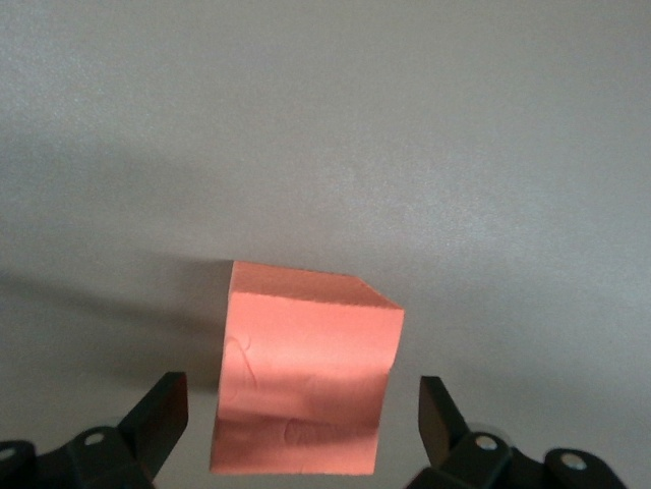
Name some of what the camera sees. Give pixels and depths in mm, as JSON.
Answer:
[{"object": "orange block", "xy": [303, 378], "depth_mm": 126}]

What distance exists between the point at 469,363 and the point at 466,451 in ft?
0.36

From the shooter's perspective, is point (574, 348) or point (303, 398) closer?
point (303, 398)

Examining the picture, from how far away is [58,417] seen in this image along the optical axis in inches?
6.58

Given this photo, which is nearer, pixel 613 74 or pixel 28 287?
pixel 28 287

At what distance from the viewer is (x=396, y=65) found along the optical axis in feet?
0.58

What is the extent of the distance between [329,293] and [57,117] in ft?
0.41

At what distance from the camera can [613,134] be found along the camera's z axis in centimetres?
20.5

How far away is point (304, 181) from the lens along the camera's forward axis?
0.17 metres

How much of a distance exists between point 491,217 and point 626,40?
0.371 ft

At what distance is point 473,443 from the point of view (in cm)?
10.5

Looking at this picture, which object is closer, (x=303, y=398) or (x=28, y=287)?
(x=303, y=398)

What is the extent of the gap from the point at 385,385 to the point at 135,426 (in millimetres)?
78

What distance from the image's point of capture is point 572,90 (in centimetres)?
19.6

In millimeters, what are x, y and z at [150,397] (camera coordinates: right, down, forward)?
(-58, 48, 127)

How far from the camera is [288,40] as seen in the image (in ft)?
0.54

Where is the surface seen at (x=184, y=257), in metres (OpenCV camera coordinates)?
(-0.062, 0.004, 0.169)

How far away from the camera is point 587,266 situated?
21.3 centimetres
